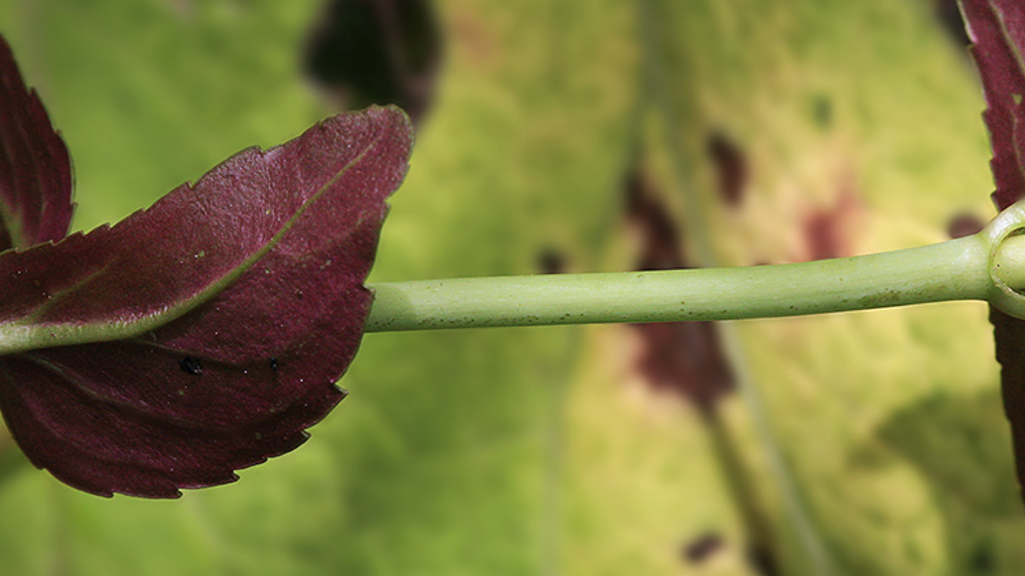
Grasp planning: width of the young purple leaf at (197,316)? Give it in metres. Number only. 0.011
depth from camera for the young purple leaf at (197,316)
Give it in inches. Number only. 3.2
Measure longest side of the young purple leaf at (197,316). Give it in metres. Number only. 0.019
